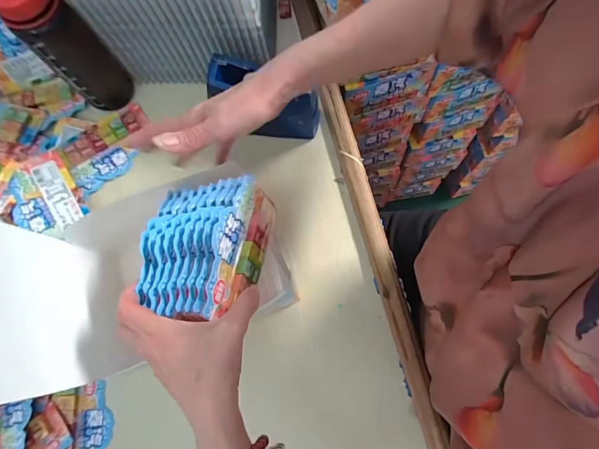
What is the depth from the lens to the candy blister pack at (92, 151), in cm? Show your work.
Edges: (68, 171), (147, 120)
Physical span parallel to the image plane ≈ 12.9 cm
Apparent span = √((147 - 68)² + (171 - 120)²) = 94 px
Focal length ≈ 360 px
Depth = focal length × physical span / apparent span = 360 × 12.9 / 94 = 49.4 cm
